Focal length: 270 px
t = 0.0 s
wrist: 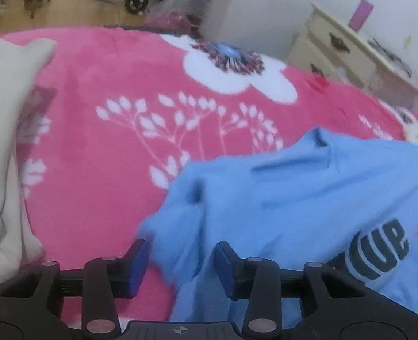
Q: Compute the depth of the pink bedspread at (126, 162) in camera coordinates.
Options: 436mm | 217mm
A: 217mm
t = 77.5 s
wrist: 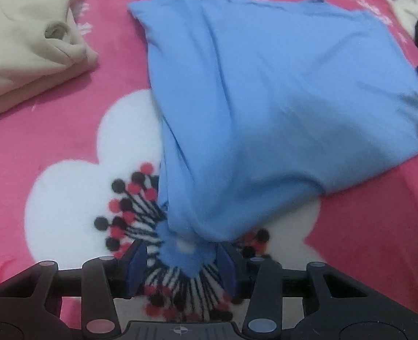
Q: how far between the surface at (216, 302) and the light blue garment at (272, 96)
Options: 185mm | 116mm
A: 185mm
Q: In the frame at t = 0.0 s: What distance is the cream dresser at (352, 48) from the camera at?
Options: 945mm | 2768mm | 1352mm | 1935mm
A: 945mm
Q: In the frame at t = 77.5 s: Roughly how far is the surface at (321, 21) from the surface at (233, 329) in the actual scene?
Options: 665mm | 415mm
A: 415mm
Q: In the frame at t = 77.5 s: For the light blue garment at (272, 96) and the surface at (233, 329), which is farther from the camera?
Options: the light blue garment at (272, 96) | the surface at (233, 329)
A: the light blue garment at (272, 96)
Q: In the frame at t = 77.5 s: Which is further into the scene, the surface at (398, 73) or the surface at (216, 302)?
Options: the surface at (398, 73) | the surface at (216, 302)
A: the surface at (398, 73)
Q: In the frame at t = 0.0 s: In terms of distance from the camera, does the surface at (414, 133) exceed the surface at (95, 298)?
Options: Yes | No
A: Yes
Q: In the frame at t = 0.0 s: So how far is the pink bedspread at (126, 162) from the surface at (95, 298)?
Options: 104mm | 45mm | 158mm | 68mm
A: 158mm
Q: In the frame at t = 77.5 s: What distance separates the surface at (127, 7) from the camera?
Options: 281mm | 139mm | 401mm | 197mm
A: 281mm
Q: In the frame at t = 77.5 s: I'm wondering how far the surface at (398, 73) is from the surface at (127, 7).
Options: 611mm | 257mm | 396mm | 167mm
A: 396mm
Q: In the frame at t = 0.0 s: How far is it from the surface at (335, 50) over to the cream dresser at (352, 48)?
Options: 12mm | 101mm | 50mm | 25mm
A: 101mm
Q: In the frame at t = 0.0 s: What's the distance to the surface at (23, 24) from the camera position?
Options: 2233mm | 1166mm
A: 1166mm
